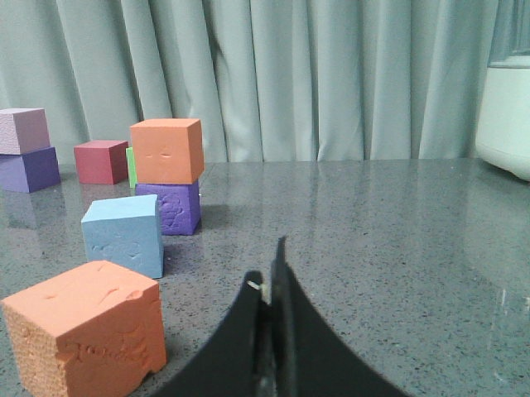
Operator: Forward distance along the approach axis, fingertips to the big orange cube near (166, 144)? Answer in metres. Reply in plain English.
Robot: The gripper's remaining advance to be level with the big orange cube near (166, 144) is 0.313 metres.
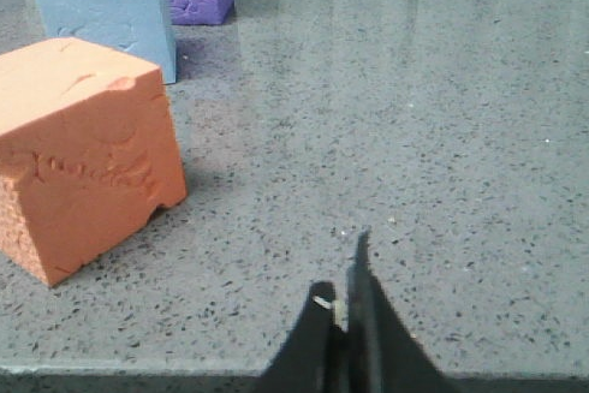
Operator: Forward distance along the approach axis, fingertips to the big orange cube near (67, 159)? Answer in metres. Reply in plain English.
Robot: The gripper's remaining advance to be level with the big orange cube near (67, 159) is 0.083 metres.
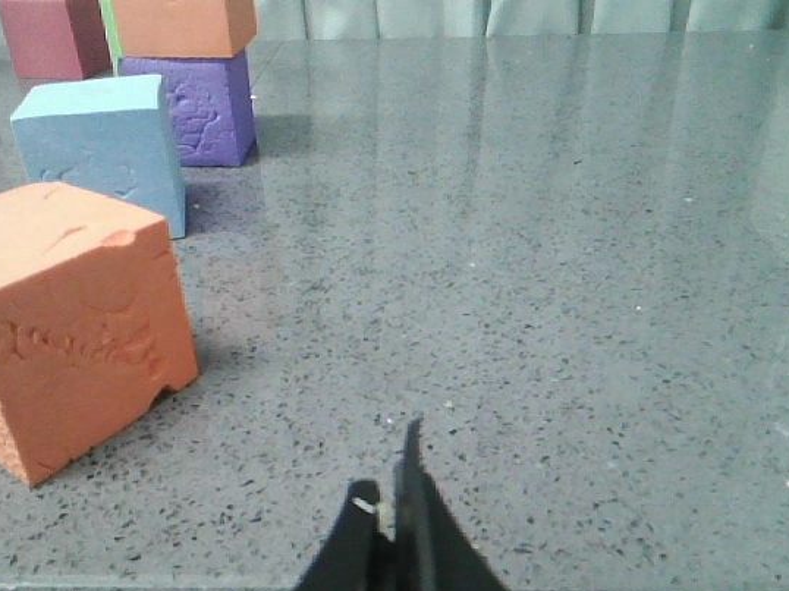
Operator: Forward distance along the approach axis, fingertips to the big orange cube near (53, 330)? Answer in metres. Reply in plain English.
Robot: The gripper's remaining advance to be level with the big orange cube near (53, 330) is 0.082 metres.
